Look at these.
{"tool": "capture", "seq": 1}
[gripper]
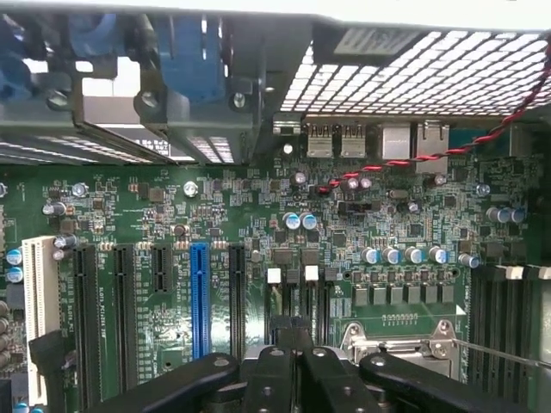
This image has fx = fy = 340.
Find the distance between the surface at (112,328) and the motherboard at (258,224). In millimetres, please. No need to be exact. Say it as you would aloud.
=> One hundred millimetres
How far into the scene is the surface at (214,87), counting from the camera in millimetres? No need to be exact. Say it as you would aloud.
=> Sixty-nine millimetres
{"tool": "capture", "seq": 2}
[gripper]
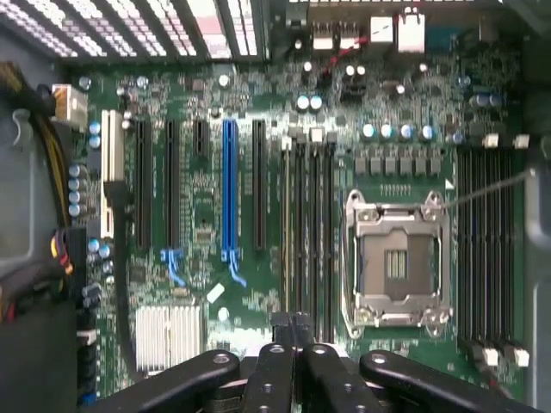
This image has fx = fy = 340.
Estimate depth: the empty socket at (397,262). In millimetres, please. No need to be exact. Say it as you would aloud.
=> Two hundred thirty-six millimetres
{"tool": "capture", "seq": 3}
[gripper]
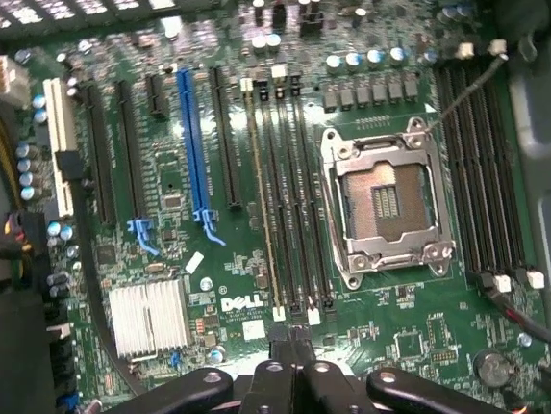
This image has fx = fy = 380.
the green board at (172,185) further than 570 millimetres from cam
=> No
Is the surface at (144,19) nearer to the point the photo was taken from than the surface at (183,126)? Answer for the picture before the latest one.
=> Yes
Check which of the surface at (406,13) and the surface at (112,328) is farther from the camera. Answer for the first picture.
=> The surface at (112,328)
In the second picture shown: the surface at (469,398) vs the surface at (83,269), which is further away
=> The surface at (83,269)
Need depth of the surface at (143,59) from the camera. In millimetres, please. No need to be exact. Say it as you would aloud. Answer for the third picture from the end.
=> Seventy-five millimetres
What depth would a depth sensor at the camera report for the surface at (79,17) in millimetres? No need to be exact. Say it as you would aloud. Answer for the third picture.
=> Two hundred thirty-nine millimetres
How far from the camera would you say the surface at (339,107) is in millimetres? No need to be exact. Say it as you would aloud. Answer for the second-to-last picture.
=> Two hundred forty millimetres
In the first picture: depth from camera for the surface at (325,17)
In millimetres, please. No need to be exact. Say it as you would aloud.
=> Thirty-nine millimetres
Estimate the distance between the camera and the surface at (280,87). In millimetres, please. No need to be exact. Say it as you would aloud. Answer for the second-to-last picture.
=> Two hundred forty-one millimetres
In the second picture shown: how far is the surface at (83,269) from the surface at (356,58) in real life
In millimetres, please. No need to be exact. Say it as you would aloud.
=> Two hundred forty-two millimetres
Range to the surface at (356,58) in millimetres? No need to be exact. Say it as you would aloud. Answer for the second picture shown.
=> Two hundred thirty-seven millimetres
